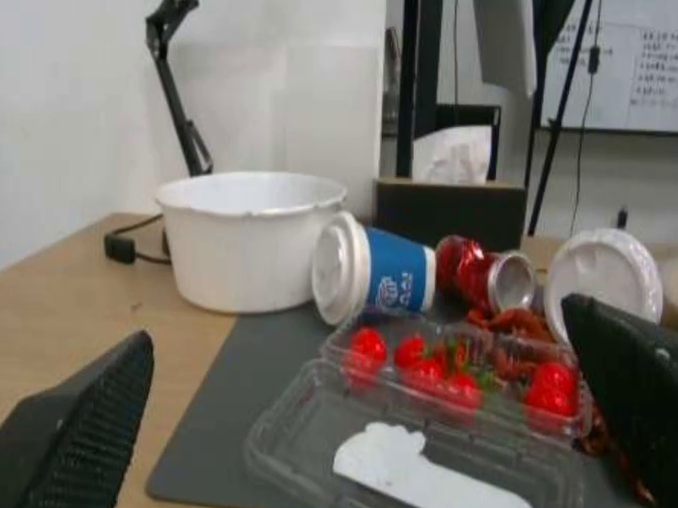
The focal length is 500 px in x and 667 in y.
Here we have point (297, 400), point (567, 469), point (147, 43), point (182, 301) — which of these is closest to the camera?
point (567, 469)

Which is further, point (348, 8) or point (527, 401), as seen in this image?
point (348, 8)

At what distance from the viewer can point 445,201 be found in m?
0.747

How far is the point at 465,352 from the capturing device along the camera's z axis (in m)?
0.403

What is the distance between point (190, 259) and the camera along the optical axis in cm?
51.4

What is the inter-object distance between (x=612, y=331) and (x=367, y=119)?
71.5 cm

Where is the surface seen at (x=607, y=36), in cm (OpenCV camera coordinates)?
(128.3, -77.7, 247.3)

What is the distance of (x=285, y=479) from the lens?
29.1 centimetres

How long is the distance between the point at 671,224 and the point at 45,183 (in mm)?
3168

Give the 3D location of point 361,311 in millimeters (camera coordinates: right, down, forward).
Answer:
(22, 42, 475)

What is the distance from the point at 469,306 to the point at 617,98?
2.429 metres

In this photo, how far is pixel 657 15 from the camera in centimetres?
245.4

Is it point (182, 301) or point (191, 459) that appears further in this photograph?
point (182, 301)

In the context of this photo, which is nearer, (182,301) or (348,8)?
(182,301)

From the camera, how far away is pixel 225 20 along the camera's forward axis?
2.699 ft

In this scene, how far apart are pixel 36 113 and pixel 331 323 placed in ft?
2.292

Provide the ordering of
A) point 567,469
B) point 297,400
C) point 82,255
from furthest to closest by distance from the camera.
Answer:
1. point 82,255
2. point 297,400
3. point 567,469

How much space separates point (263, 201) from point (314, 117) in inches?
6.83

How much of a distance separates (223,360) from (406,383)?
168 millimetres

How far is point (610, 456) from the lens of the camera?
0.337 metres

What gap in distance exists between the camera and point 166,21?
731mm

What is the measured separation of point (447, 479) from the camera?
30.5 cm

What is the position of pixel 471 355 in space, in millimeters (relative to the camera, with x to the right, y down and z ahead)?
(111, 64, 420)
